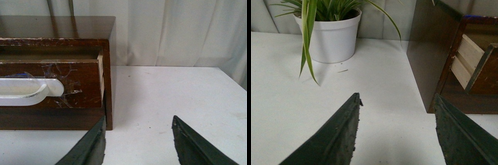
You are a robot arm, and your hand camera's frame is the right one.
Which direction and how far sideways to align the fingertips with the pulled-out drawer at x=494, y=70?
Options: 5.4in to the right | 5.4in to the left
5.4in to the right
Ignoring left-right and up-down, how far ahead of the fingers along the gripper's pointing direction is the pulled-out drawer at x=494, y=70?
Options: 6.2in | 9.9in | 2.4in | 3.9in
3.9in
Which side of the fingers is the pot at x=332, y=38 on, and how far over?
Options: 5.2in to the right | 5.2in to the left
5.2in to the left
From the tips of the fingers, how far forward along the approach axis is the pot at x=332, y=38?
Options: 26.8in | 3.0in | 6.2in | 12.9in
12.9in
